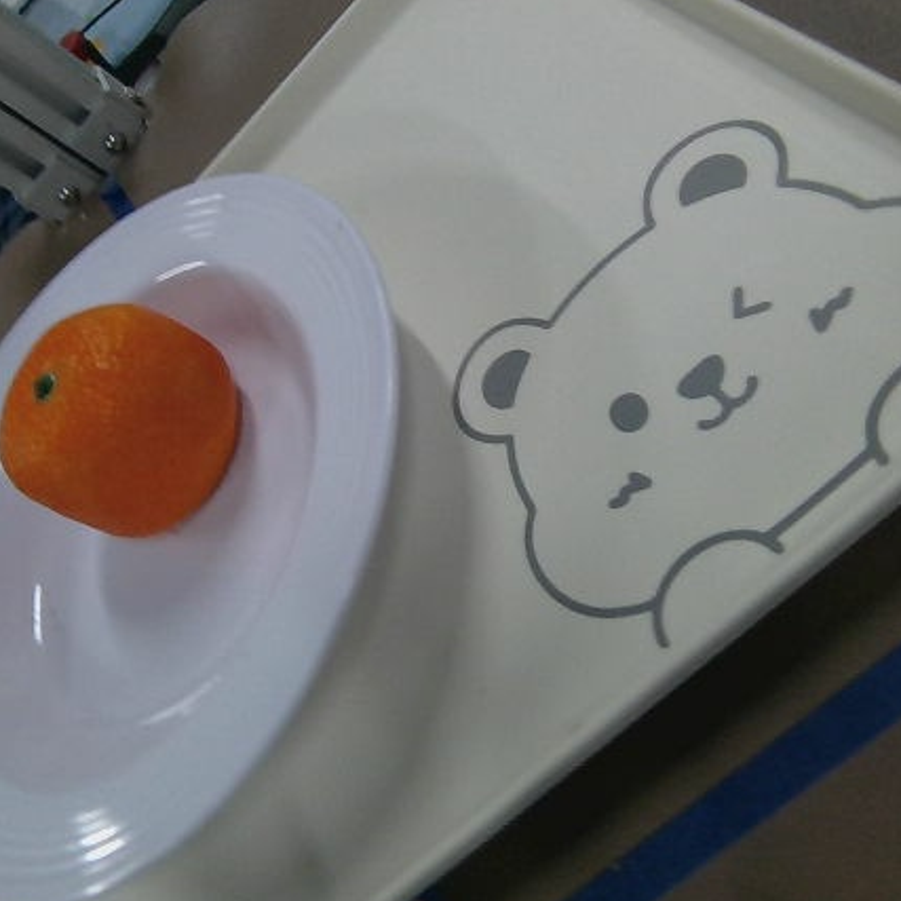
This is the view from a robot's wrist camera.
Question: Where is the tray at (x=720, y=288) relative to the plate at (x=81, y=684) in the image, left or right? Return JSON.
Answer: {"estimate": "right"}

Question: Is the orange at (x=119, y=420) less wide than 3 cm? Return JSON.
Answer: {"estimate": false}

Question: For moving the plate at (x=81, y=684) to the orange at (x=119, y=420), state the direction in the image: up or down. Return JSON.
Answer: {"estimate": "up"}

Question: Relative to the orange at (x=119, y=420), how far left/right, up/down and forward/back is the tray at (x=720, y=288), using the camera's directions? (in centimeters) Count right and down and forward as positive. Return JSON.
Answer: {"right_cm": 15.3, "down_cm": -3.1, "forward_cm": -4.3}

